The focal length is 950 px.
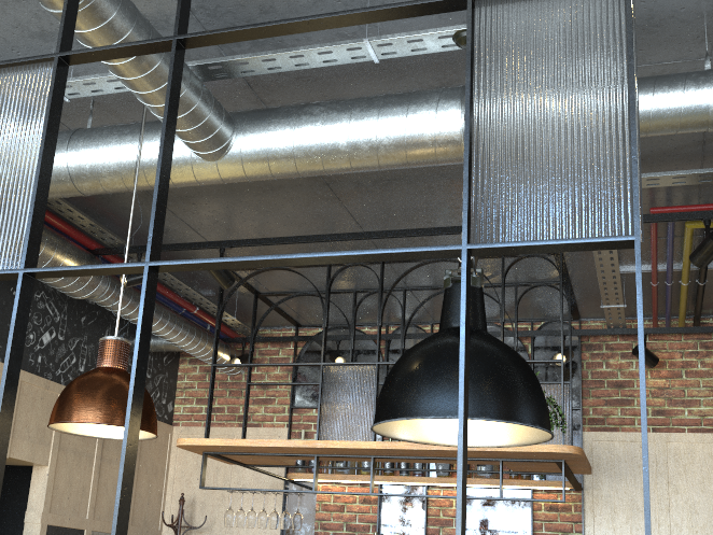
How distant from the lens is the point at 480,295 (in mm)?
2887

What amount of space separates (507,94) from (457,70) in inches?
66.3

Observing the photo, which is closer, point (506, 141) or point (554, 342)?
point (506, 141)

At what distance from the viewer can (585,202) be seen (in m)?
1.91

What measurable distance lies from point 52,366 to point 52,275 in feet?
13.0

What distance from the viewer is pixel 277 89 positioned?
12.7 ft

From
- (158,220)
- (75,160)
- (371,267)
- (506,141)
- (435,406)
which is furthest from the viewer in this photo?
(371,267)

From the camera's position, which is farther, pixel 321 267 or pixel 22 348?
pixel 321 267

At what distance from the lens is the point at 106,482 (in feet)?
21.2

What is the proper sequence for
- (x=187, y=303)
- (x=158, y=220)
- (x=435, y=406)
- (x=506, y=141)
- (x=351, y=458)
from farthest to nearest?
(x=187, y=303)
(x=351, y=458)
(x=435, y=406)
(x=158, y=220)
(x=506, y=141)

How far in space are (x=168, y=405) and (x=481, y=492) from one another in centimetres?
254

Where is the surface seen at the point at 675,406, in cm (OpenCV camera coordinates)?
(212, 93, 645)

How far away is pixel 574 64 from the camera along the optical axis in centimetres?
202

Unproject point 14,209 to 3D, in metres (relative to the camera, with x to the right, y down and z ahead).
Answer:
(-0.86, -0.15, 2.33)

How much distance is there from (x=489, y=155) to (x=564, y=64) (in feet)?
0.81

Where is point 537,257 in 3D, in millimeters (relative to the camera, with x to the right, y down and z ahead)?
(1058, -55, 5643)

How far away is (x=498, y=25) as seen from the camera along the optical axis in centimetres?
210

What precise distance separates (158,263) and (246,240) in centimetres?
304

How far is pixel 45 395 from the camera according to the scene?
5856 millimetres

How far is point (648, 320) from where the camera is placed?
6686 millimetres

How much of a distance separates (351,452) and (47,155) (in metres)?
3.38

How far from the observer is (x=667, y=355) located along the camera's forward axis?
657 cm
